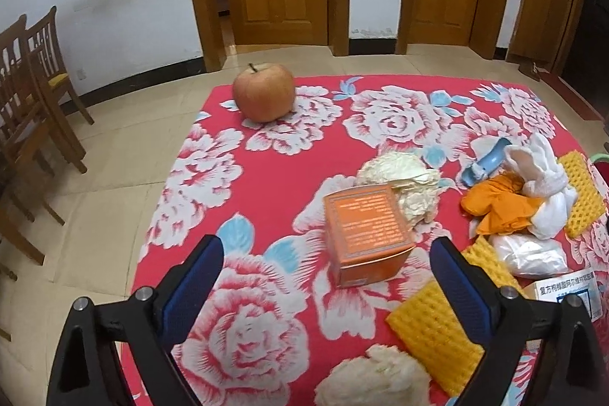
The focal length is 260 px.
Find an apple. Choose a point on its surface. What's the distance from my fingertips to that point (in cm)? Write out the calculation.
Where the fingertips would meet: pixel (327, 232), depth: about 13.1 cm
Apple: pixel (265, 90), depth: about 25.2 cm
Ahead = object depth - fingertip depth = 25.2 - 13.1 = 12.1 cm
Right of the fingertips: about -6.3 cm
Down from the fingertips: about -10.8 cm
Distance = sqrt(ahead^2 + right^2 + down^2) = sqrt(12.1^2 + (-6.3)^2 + (-10.8)^2) = 17.4 cm
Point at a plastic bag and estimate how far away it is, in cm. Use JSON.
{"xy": [528, 253], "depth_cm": 13.9}
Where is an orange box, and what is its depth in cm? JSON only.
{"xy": [365, 231], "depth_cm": 14.3}
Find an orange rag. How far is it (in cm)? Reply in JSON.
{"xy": [498, 206], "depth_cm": 16.5}
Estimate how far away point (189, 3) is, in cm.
123.1
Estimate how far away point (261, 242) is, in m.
0.186
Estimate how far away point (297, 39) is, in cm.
183.8
